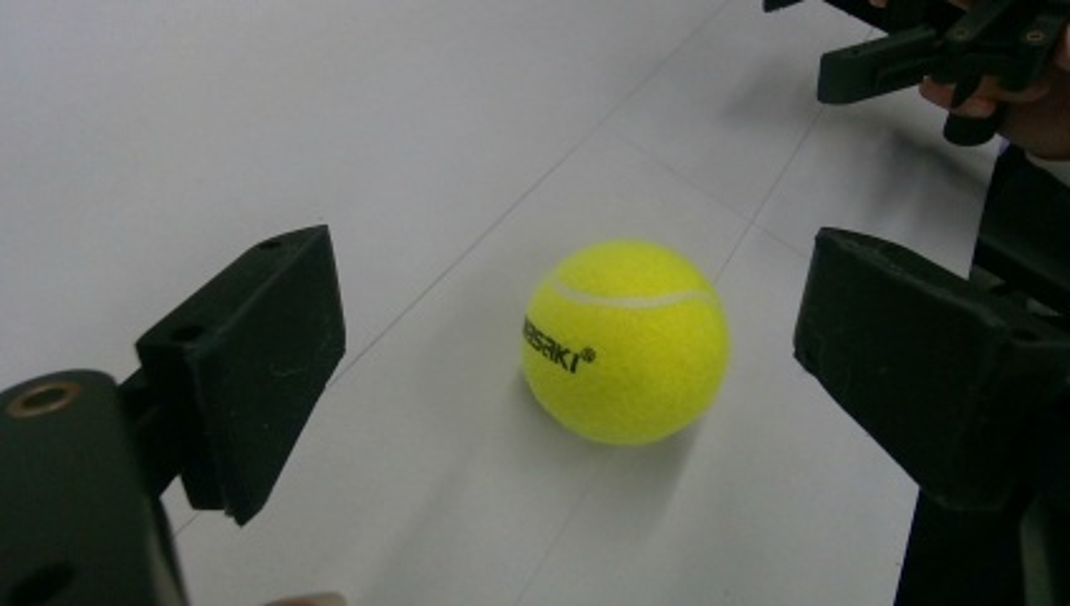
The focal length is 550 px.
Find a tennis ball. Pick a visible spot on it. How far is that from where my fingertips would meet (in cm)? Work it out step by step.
Where the fingertips would meet: at (559, 279), depth ≈ 10.8 cm
Tennis ball: at (627, 332), depth ≈ 15.2 cm
Ahead = object depth - fingertip depth = 15.2 - 10.8 = 4.4 cm
Right of the fingertips ≈ 2.1 cm
Down from the fingertips ≈ 1.3 cm
Total distance = sqrt(ahead^2 + right^2 + down^2) = sqrt(4.4^2 + 2.1^2 + 1.3^2) = 5.0 cm
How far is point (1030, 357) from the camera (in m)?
0.063
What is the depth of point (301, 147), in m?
0.239
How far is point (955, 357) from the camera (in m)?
0.070
